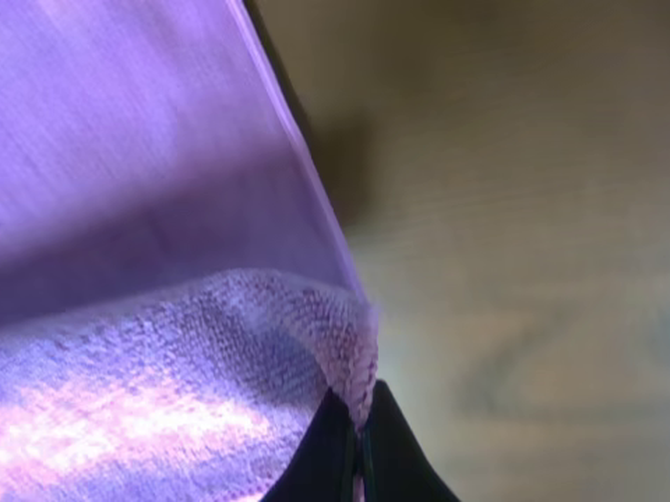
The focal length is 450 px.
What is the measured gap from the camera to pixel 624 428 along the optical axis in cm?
20.6

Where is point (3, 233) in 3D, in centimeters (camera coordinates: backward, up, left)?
(-17.8, 0.7, 12.7)

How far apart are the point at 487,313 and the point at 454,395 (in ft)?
0.134

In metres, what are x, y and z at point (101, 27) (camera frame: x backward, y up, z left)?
(-0.162, 0.080, 0.083)

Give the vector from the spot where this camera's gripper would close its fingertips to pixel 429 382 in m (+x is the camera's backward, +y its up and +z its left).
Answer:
(-0.105, -0.024, -0.039)

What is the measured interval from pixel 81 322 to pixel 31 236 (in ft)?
0.126

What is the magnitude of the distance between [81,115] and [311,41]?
0.293 ft

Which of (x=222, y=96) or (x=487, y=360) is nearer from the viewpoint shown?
(x=222, y=96)

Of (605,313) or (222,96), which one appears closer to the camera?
(222,96)

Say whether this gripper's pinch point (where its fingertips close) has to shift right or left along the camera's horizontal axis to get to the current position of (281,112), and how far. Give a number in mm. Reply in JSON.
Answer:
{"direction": "left", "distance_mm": 23}

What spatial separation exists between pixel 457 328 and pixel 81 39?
183 millimetres

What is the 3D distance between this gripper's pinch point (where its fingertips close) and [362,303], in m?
0.098

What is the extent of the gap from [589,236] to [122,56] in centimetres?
19.6

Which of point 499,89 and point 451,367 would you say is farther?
point 451,367

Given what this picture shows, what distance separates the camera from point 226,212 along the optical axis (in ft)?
0.571

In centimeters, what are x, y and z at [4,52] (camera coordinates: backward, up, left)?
(-16.4, 7.1, 11.7)

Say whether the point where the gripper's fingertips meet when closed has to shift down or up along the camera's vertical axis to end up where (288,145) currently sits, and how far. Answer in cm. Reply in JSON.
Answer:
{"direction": "up", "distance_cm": 7.4}

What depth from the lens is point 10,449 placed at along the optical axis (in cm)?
18.5

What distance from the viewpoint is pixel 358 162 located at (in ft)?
0.591

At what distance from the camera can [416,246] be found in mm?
187

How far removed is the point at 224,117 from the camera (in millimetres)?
168

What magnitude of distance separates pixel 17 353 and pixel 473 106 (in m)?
0.205

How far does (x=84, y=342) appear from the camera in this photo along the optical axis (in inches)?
7.05

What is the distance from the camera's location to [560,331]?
19.6cm

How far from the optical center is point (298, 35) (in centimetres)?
17.0
